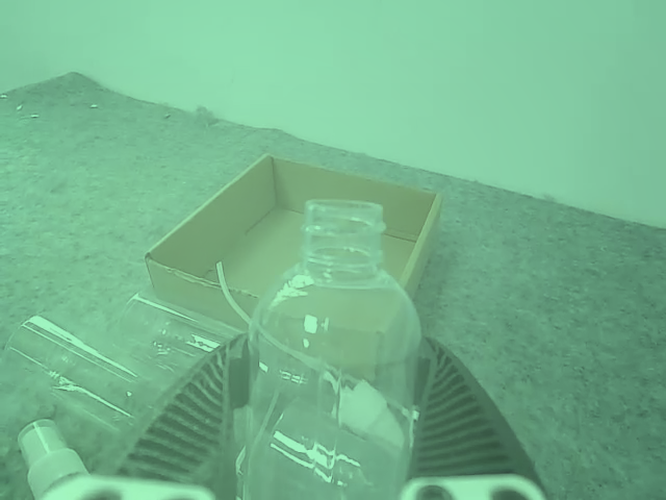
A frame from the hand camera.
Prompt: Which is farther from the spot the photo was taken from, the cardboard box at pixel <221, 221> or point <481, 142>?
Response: point <481, 142>

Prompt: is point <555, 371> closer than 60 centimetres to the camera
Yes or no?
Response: yes

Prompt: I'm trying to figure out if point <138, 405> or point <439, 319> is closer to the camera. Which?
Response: point <138, 405>

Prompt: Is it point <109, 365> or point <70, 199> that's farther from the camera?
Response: point <70, 199>

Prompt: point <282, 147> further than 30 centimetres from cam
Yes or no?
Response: yes

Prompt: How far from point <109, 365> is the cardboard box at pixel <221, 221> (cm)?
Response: 12.4 centimetres

